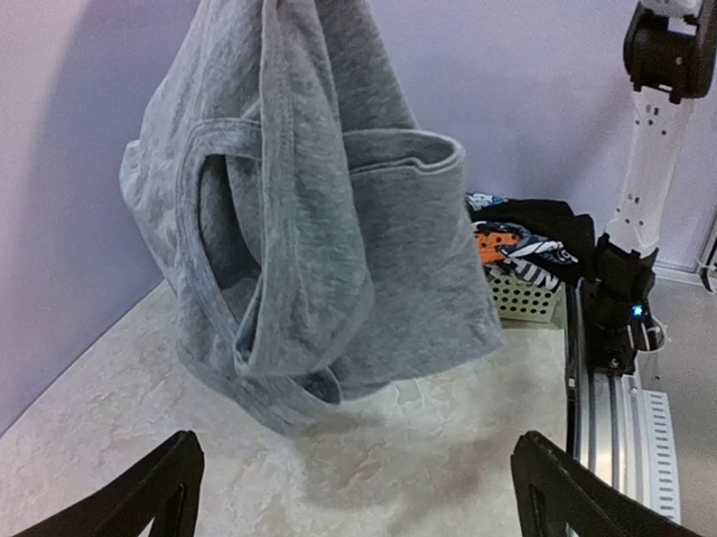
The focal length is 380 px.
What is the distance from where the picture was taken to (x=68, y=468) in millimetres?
338

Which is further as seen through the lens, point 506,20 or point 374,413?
point 506,20

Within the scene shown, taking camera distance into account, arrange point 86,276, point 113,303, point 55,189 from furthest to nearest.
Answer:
point 113,303
point 86,276
point 55,189

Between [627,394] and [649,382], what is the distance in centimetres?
4.5

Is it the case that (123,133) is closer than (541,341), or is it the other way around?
(541,341)

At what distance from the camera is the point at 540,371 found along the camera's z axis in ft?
1.41

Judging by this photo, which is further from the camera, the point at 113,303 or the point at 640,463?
the point at 113,303

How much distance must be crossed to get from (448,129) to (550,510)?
65.2 centimetres

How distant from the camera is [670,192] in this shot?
0.51 m

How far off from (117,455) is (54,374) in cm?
24.5

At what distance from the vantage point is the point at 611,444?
32.5 cm

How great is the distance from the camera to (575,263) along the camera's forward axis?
0.42 meters

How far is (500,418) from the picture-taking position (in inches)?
15.11

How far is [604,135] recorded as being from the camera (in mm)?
550

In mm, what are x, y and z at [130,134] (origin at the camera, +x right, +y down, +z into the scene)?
(-401, -228, 573)

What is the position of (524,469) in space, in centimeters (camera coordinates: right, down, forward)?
(4.5, 5.5, 8.5)

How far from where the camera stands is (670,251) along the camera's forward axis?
56.2 cm

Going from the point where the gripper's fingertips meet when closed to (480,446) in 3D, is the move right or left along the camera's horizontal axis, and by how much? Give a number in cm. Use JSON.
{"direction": "right", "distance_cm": 13.2}

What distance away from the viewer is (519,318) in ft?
1.66

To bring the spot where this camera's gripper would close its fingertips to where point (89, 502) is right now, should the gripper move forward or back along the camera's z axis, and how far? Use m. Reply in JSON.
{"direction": "back", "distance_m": 0.040}

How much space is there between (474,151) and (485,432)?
47.7cm

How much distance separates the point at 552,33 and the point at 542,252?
0.39 meters

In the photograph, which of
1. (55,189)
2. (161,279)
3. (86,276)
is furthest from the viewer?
(161,279)

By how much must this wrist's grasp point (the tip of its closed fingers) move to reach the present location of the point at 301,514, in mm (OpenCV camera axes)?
(-53, 192, 222)

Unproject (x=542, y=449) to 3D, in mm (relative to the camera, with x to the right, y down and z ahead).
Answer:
(46, 46, 79)

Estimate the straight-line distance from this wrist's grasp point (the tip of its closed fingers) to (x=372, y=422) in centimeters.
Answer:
33.5

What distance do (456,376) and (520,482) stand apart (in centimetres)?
37.6
